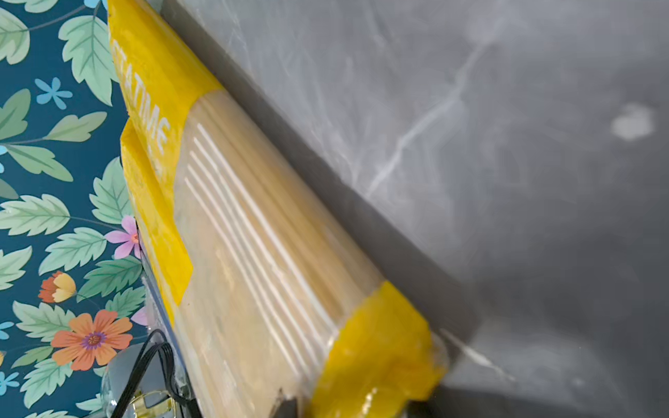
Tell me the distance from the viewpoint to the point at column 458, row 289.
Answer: About 0.071 m.
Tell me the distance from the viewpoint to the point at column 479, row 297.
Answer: About 0.068 m.
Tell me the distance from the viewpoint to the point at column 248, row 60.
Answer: About 0.126 m.
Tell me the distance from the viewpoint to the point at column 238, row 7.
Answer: About 0.125 m.
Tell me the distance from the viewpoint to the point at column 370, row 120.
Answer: About 0.084 m.
